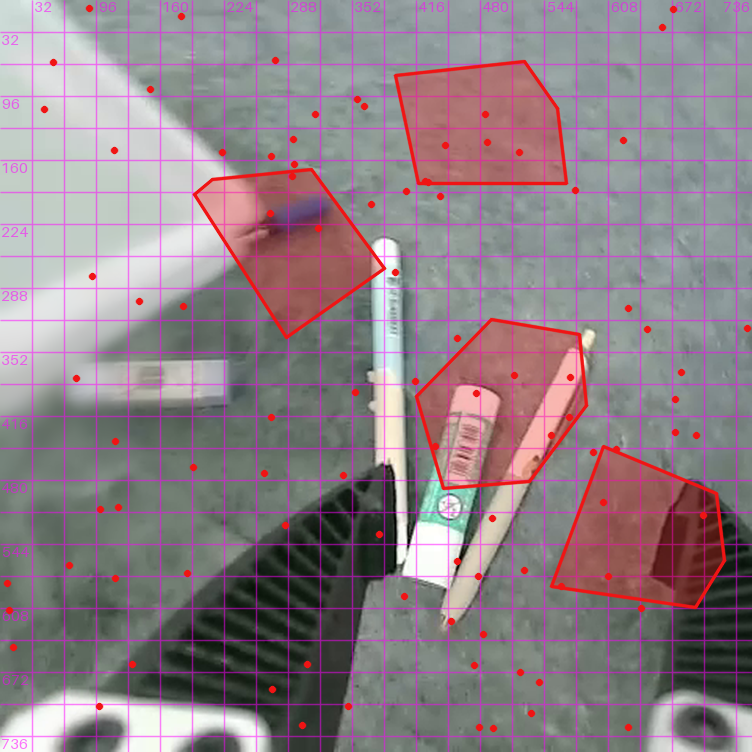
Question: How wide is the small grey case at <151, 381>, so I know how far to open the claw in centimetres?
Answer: 1.8 cm.

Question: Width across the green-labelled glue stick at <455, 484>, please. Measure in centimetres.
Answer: 2.0 cm.

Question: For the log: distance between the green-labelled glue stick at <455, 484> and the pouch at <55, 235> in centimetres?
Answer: 20.8 cm.

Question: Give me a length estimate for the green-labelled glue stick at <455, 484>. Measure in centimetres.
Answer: 8.4 cm.

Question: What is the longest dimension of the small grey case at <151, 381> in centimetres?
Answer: 6.6 cm.

